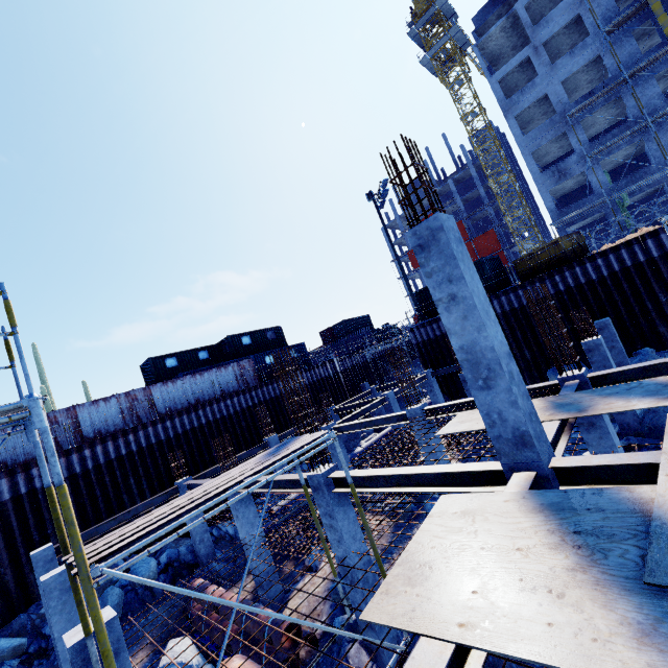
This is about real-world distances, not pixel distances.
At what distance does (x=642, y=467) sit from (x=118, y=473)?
20788 millimetres

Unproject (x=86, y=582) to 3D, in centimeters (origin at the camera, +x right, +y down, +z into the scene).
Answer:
(-264, 265, 356)

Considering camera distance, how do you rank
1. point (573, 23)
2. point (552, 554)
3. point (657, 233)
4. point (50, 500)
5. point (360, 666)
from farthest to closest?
point (573, 23) → point (657, 233) → point (360, 666) → point (50, 500) → point (552, 554)

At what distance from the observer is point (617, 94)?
27219 mm

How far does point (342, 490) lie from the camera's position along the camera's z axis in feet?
26.4

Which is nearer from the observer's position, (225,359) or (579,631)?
(579,631)

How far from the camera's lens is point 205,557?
48.2 feet

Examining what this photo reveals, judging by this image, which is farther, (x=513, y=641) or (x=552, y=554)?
(x=552, y=554)

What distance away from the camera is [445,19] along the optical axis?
150 feet

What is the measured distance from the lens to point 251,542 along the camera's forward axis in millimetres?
11391

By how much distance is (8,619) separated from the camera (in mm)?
13570

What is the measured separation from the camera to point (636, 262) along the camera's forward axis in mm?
16672

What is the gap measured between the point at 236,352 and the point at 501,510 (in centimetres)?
2784

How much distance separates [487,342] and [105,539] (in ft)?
19.9

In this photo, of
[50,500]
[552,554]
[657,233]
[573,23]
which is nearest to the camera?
[552,554]

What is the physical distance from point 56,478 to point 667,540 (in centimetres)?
594

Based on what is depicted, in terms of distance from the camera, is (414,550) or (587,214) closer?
(414,550)

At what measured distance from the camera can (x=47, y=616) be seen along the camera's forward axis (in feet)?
36.5

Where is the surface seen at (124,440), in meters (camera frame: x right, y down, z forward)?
(-11.36, 5.81, 18.12)

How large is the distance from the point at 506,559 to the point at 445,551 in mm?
700

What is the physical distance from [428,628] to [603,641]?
4.23ft

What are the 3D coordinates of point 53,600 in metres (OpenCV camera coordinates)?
(-6.69, 6.36, 7.97)

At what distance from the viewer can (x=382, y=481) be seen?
727cm
